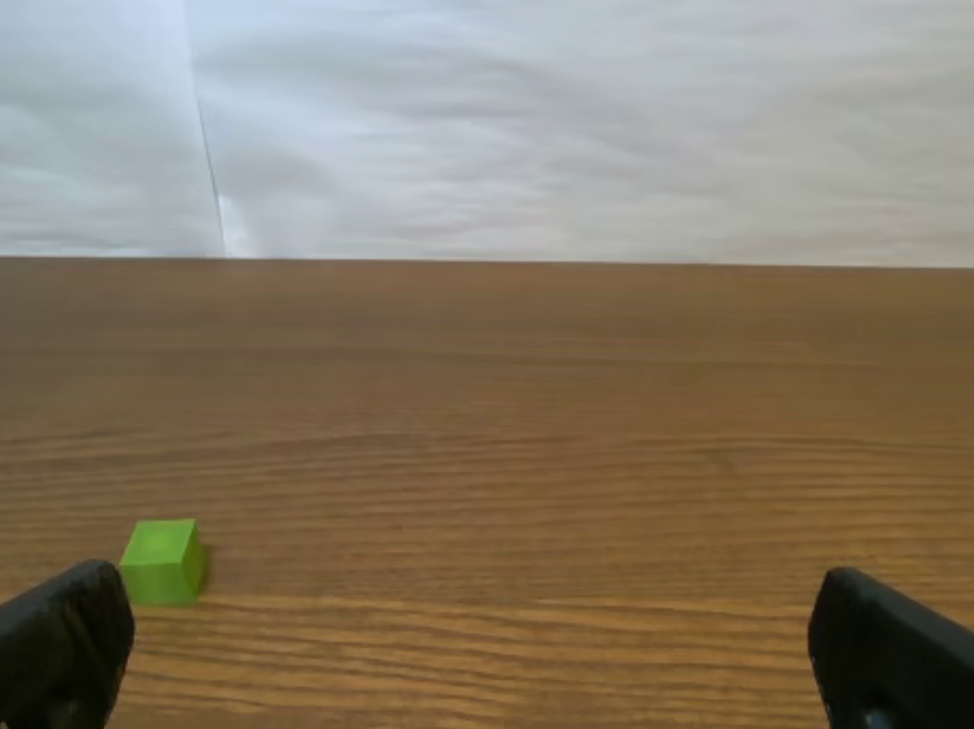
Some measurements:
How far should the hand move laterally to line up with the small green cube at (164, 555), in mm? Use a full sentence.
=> The side offset from the fingertips to the small green cube at (164, 555) works out to 141 mm left.
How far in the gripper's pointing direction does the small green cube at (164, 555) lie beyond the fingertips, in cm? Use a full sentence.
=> The approach-axis offset between the TCP and the small green cube at (164, 555) is 13.2 cm.
